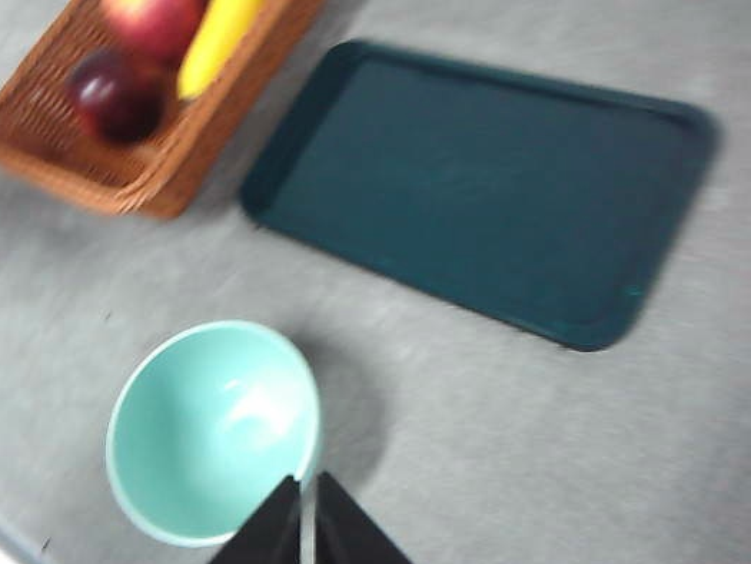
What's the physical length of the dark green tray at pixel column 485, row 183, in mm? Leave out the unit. 270
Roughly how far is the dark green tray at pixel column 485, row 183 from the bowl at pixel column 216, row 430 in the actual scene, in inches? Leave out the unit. 8.8
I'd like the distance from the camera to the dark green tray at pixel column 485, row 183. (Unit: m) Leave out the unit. 0.398
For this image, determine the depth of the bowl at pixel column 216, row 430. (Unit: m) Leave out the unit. 0.393
